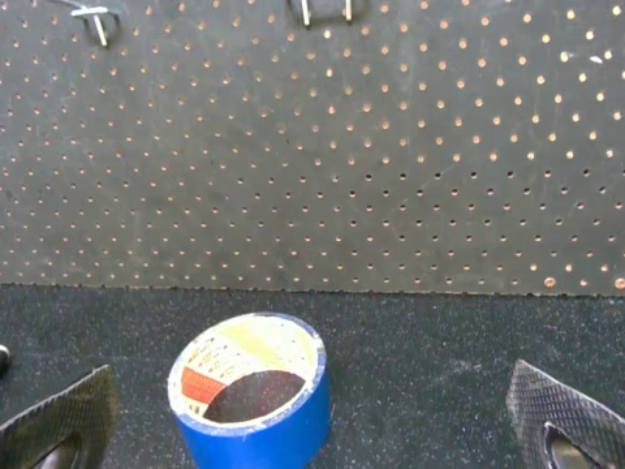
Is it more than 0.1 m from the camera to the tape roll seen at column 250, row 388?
yes
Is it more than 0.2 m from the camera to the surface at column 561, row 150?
yes
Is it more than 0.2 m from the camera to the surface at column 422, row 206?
yes
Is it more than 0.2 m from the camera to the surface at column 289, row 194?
yes
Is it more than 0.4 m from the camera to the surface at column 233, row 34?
no
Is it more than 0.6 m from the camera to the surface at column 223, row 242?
no
